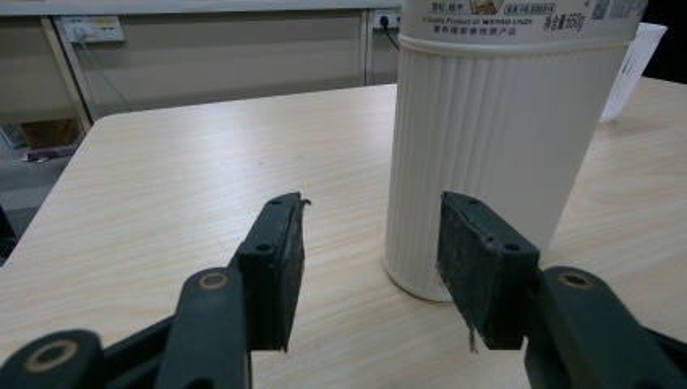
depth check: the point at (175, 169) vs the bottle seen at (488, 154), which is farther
The point at (175, 169)
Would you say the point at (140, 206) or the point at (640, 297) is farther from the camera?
The point at (140, 206)
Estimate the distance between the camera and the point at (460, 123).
13.3 centimeters
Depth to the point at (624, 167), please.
31.6 centimeters
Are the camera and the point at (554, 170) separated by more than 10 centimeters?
Yes
